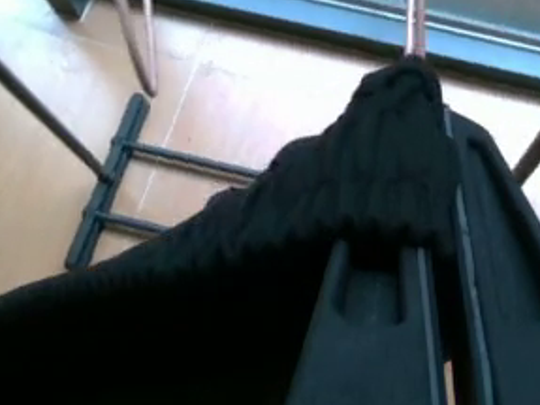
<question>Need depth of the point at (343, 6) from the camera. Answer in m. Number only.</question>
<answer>1.384</answer>
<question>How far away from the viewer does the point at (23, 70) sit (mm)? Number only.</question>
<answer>1488</answer>
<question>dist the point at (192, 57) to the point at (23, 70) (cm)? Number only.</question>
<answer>37.9</answer>
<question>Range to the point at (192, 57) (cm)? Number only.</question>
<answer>145.0</answer>
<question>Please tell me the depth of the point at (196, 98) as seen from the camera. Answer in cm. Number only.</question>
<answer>141.6</answer>
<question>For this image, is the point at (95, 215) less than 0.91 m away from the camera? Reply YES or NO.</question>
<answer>NO</answer>
